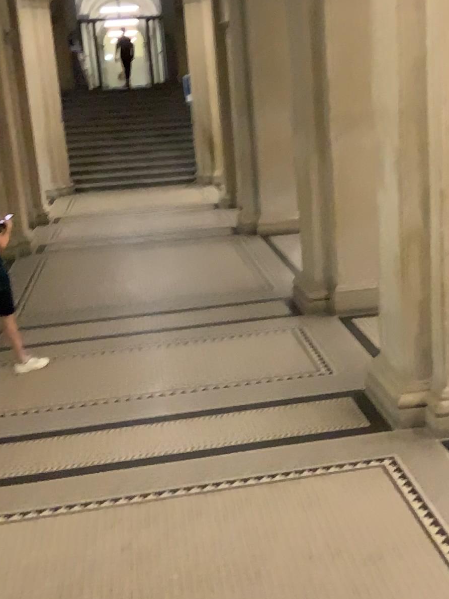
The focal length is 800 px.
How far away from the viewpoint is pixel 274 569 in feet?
12.3

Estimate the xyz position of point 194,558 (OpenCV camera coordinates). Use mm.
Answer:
(-137, 1231, 3903)

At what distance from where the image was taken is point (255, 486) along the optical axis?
14.8ft

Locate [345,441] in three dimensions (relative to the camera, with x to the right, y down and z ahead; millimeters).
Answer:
(749, 873, 4945)

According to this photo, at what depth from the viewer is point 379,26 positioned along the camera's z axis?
4.64 metres

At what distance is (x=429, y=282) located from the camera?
478cm

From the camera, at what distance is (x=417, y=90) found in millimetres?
4540

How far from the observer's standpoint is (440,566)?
365 centimetres

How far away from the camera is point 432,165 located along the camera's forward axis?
14.9 ft

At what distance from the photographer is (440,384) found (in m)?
4.93

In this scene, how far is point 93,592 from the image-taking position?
3731 millimetres
